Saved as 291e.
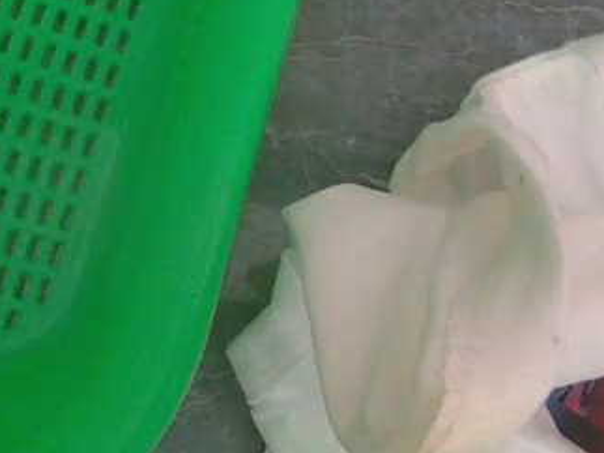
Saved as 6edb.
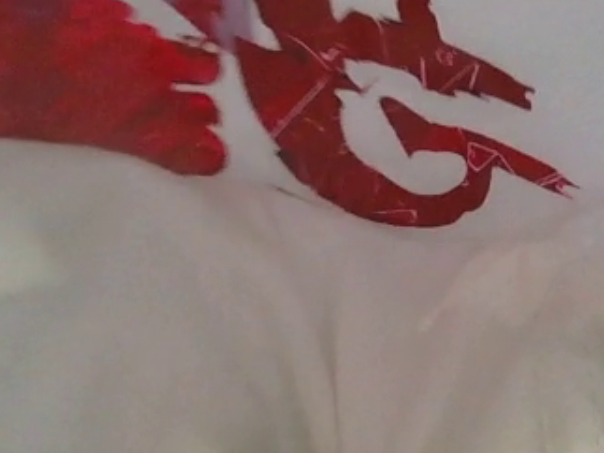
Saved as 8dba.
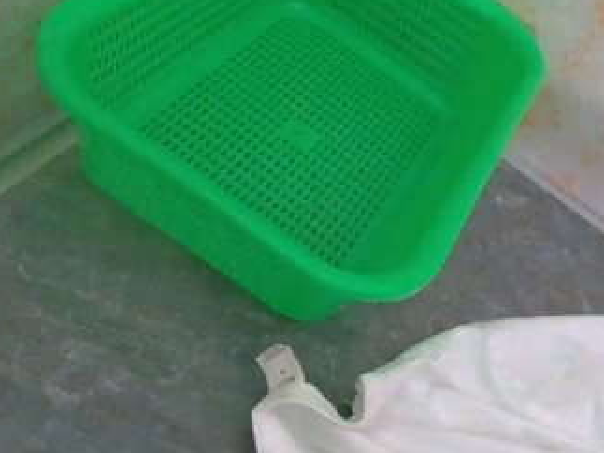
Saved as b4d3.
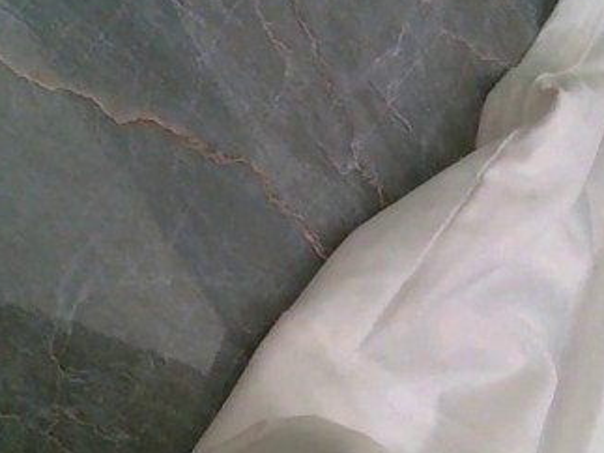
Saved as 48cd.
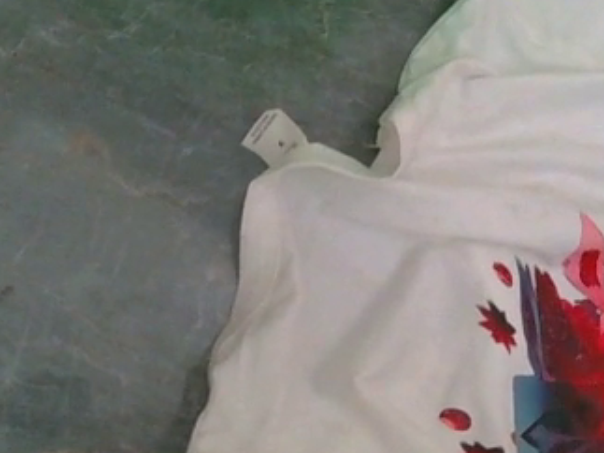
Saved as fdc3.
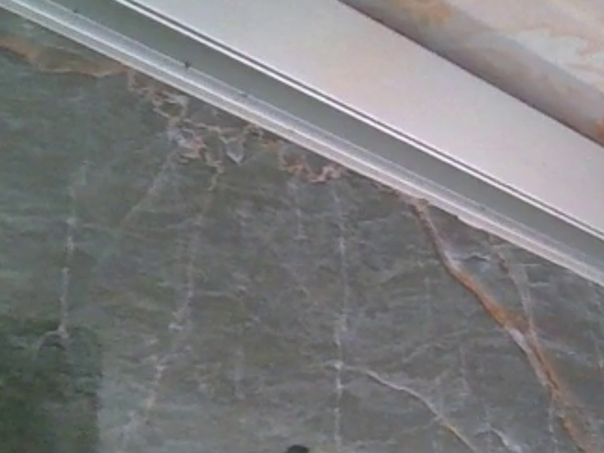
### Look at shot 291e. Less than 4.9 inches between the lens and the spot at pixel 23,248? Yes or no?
No

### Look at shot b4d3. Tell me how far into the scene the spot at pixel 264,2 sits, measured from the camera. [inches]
~7 inches

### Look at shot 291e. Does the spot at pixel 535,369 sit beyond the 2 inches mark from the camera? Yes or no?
Yes

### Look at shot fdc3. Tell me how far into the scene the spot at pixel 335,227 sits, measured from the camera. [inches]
~4 inches

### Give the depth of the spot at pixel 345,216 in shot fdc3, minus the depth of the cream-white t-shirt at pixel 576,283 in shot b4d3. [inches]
-6 inches

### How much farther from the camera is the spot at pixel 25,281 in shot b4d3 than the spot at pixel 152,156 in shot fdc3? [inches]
2 inches

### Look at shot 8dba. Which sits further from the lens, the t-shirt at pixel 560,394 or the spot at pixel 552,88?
The spot at pixel 552,88

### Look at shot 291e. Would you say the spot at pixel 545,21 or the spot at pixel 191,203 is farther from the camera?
The spot at pixel 545,21

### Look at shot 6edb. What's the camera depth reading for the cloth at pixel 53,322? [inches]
~5 inches

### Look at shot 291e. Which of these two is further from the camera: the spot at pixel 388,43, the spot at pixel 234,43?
The spot at pixel 388,43

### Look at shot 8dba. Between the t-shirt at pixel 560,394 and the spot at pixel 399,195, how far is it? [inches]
~8 inches

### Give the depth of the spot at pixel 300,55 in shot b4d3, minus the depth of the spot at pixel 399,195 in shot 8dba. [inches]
-15 inches

